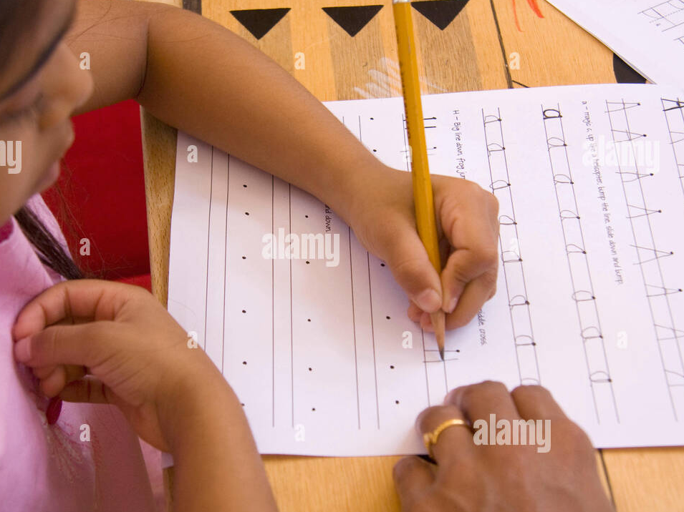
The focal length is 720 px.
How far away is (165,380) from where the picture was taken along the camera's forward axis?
0.49 m

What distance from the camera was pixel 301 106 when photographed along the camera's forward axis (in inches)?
24.1

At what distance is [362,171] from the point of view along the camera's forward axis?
1.88ft

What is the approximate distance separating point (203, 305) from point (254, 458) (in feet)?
0.41

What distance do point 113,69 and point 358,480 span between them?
0.41m

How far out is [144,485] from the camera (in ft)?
2.30

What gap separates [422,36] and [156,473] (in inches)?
19.6

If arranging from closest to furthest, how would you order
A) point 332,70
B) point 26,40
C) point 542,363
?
point 26,40, point 542,363, point 332,70

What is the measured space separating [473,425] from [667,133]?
322mm

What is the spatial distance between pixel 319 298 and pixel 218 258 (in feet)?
0.28

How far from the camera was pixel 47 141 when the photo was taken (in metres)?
0.49

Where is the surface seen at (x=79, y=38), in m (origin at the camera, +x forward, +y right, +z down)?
(0.62, -0.23, -0.19)

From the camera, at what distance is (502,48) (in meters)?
0.67

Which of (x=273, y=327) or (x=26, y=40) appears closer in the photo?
(x=26, y=40)

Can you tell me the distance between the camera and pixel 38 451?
0.55 meters

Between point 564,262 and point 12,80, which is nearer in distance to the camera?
point 12,80

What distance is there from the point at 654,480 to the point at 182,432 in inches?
12.0

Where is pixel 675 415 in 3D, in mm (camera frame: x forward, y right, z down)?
(480, 217, 105)

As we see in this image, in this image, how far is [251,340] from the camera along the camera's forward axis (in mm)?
511

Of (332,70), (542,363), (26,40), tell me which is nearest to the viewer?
(26,40)

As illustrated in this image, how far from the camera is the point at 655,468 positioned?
0.47m

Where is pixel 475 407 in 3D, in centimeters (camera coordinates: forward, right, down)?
(47, 9, 10)

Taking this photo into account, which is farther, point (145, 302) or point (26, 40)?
point (145, 302)
